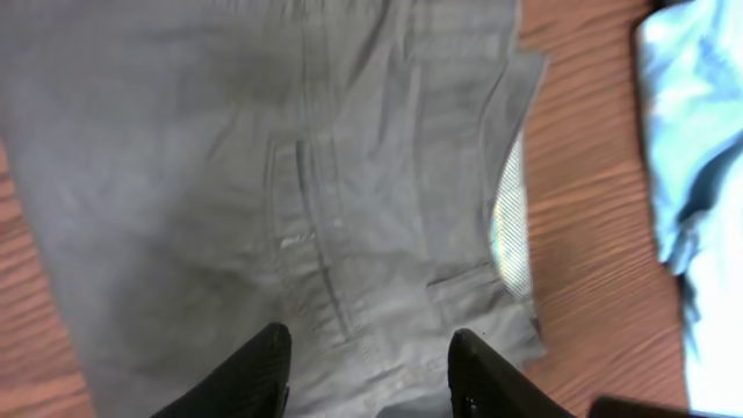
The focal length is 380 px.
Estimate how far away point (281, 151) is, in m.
0.219
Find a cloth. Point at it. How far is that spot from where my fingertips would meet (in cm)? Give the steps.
Where the fingertips would meet: pixel (368, 343), depth: about 9.5 cm
Cloth: pixel (209, 174), depth: about 20.9 cm
Ahead = object depth - fingertip depth = 20.9 - 9.5 = 11.4 cm
Right of the fingertips: about -9.0 cm
Down from the fingertips: about -5.3 cm
Total distance = sqrt(ahead^2 + right^2 + down^2) = sqrt(11.4^2 + (-9.0)^2 + (-5.3)^2) = 15.5 cm
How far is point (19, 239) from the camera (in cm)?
18.7
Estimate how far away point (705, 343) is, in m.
0.352
